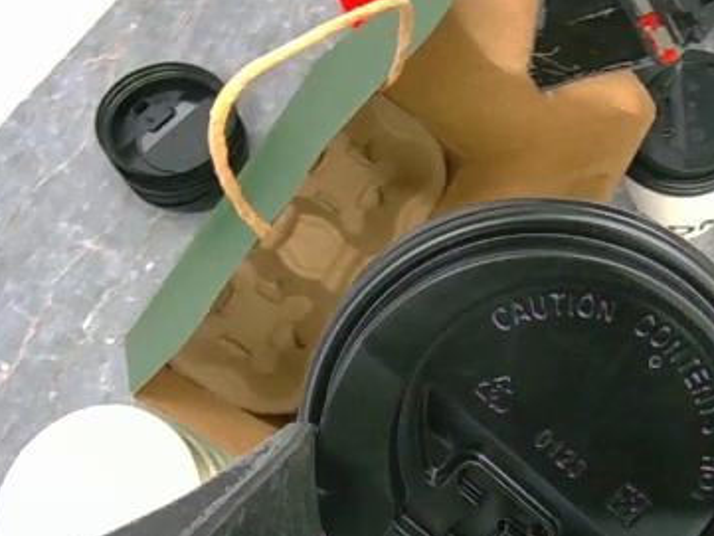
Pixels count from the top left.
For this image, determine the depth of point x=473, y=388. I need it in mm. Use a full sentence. The depth of point x=473, y=388 is 141 mm.
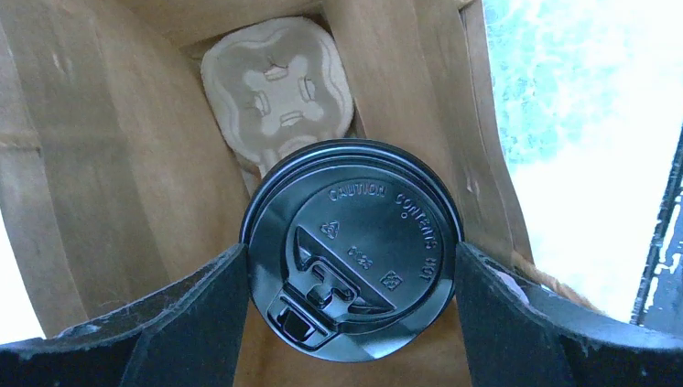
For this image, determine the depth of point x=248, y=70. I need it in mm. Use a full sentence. The depth of point x=248, y=70 is 268 mm.
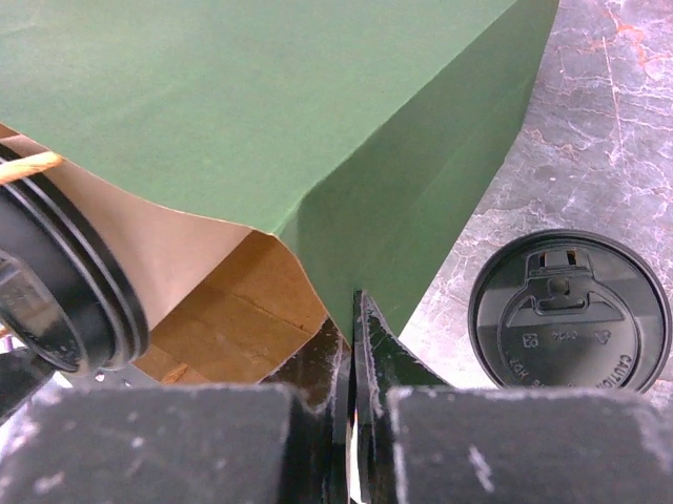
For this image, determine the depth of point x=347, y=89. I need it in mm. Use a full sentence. The depth of point x=347, y=89 is 128 mm.
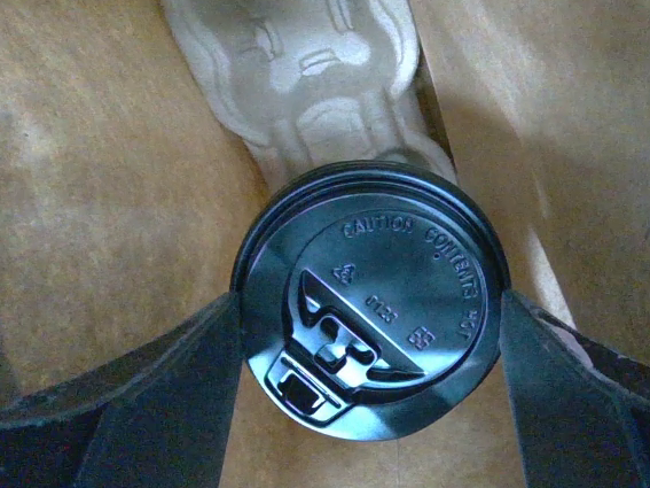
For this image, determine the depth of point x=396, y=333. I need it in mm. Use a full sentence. The depth of point x=396, y=333 is 138 mm.
